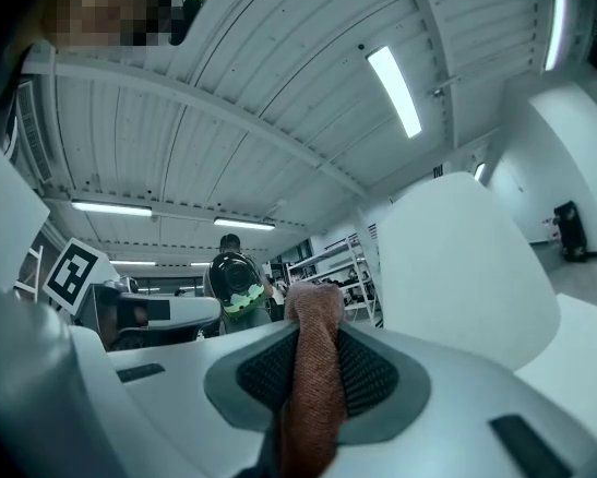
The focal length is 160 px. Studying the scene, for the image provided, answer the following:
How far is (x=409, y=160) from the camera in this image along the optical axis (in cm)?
259.9

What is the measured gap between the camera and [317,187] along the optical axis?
3.06 m

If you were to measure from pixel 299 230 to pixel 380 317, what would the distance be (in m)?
2.88

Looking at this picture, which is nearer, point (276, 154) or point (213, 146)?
point (213, 146)

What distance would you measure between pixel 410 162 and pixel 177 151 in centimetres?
384.8

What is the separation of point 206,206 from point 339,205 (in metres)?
2.87

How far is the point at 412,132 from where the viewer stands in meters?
1.49

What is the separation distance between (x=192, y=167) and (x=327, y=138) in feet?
6.20

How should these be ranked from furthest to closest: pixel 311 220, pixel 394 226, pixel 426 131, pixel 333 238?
pixel 333 238, pixel 311 220, pixel 426 131, pixel 394 226

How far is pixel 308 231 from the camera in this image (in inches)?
178.04

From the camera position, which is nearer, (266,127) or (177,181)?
(266,127)

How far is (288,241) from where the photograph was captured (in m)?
4.92

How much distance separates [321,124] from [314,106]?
279 mm

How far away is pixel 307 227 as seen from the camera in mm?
4552

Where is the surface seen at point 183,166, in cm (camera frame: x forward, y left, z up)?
(194.5, 157.3, 97.3)

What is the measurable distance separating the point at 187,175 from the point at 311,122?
1.85 meters

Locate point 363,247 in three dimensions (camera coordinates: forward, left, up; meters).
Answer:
(3.283, -1.372, -0.172)

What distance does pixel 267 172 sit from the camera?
2473 mm

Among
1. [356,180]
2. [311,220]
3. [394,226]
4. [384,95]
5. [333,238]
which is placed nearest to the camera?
[394,226]

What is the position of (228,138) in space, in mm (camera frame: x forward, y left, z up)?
(1768, 864, 1207)

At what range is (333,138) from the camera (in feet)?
6.65

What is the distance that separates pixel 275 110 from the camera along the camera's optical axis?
5.093 feet

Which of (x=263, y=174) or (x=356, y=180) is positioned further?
(x=356, y=180)
